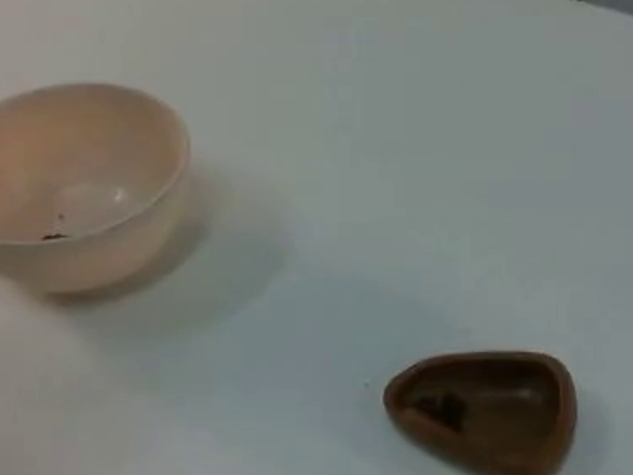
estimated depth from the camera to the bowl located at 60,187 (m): 0.67
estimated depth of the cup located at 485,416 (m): 0.51
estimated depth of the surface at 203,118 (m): 0.74
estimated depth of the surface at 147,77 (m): 0.78
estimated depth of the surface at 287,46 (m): 0.80
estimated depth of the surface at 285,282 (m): 0.61
